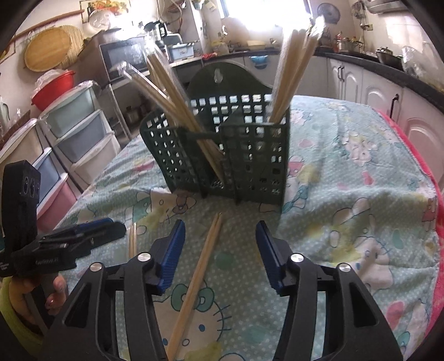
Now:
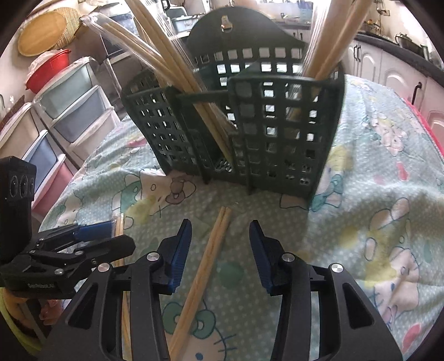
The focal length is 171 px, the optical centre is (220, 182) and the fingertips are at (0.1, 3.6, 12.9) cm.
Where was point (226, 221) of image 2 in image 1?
[219, 223]
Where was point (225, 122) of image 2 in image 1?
[217, 151]
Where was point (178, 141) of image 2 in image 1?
[183, 165]
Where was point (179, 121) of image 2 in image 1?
[185, 151]
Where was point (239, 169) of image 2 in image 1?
[228, 185]
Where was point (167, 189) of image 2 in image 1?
[173, 203]
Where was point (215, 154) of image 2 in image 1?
[210, 175]
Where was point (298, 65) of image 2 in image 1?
[269, 106]
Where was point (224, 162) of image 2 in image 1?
[217, 182]
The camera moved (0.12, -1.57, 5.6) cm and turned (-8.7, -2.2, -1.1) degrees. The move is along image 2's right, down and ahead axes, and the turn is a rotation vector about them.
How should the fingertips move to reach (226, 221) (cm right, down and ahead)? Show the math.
Same point in image 1: (219, 223)
Lens distortion: small
With the camera's turn undone = (219, 223) rotated by (8.7, 2.2, 1.1) degrees = (225, 196)
Parallax in y = 196 - 221 = -25 px
Pixels from centre = 196 - 182 = 14 px
Depth = (focal length * move down - pixels from centre * move ahead) / parallax = (171 * (-1.57) - 14 * 5.6) / (-25) = (-268.47 - 78.4) / (-25) = -346.87 / (-25) = 13.9 cm
Right of the camera = (x - centre x) * depth / focal length = (226 - 220) * 13.9 / 171 = 0.5 cm
Down from the camera = (y - centre y) * depth / focal length = (221 - 182) * 13.9 / 171 = 3.2 cm
Offset = (right, down, depth) - fingertips = (0.5, 3.2, 13.9) - (0.1, 3.6, 12.9) = (0.4, -0.4, 1.0) cm
Between the fingers? maybe
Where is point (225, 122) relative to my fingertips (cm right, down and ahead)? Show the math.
Same point in image 1: (217, 151)
Lens distortion: small
With the camera's turn undone = (217, 151) rotated by (8.7, 2.2, 1.1) degrees = (224, 123)
Parallax in x = 224 - 225 = -1 px, too small to triangulate
Depth by eye: about 11.8 cm
Right of the camera: about 0.4 cm
Down from the camera: about -4.4 cm
Offset = (right, down, depth) - fingertips = (0.4, -4.4, 11.8) - (0.1, 3.6, 12.9) = (0.3, -8.0, -1.1) cm
Between the fingers? no
